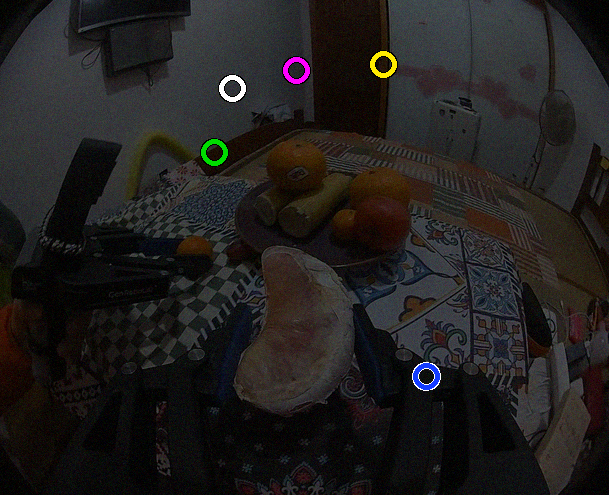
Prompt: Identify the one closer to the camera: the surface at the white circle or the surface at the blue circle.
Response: the surface at the blue circle

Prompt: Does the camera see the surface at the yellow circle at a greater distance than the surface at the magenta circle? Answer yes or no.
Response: no

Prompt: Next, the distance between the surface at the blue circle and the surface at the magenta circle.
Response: approx. 9 feet

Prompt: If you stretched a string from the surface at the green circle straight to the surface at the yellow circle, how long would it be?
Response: approx. 5 feet

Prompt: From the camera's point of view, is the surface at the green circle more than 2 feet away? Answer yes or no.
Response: yes

